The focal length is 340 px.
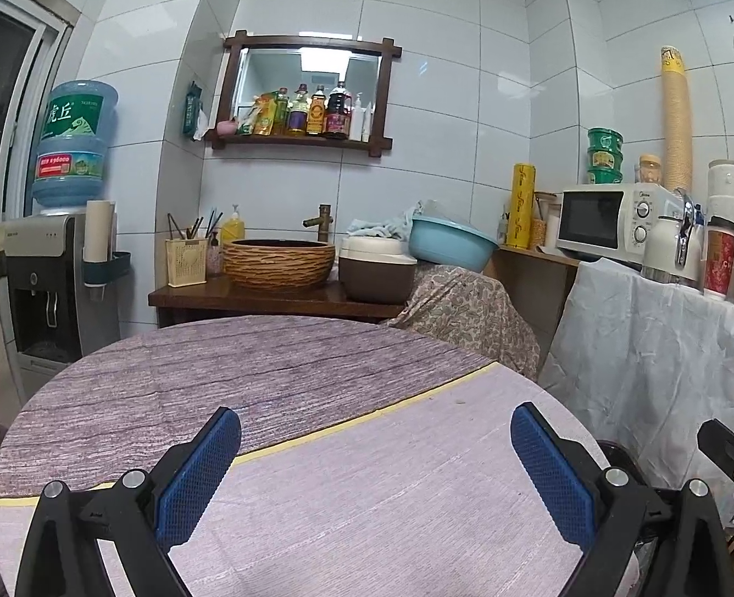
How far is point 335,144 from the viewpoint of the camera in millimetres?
1236

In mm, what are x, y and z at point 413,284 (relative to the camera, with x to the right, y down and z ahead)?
(146, -44, 1042)

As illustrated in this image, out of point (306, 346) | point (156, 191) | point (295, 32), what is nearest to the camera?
point (306, 346)

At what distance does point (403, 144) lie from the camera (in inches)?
52.53

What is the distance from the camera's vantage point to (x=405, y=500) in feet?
0.857

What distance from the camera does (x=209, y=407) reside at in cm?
36.6

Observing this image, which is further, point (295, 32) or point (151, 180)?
point (295, 32)

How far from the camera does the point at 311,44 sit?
1.123m

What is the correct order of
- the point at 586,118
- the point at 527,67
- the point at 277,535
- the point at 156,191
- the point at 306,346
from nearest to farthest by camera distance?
the point at 277,535
the point at 306,346
the point at 156,191
the point at 586,118
the point at 527,67

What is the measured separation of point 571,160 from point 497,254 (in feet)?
1.835

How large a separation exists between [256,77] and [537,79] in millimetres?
1325

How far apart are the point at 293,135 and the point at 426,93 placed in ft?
2.032

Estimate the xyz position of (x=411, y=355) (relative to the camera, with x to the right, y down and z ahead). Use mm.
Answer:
(81, 103, 606)

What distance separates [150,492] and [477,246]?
3.664 ft

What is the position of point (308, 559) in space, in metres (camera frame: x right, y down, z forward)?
(-0.044, 0.188, 0.188)

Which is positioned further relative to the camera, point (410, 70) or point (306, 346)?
point (410, 70)

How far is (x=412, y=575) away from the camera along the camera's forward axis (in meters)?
0.180

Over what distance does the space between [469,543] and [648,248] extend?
0.819 meters

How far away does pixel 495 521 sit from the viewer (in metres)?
0.234

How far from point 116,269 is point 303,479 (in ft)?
2.821

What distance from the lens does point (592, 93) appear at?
100.6 cm

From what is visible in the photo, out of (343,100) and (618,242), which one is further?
(343,100)

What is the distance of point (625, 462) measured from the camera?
1.647 ft
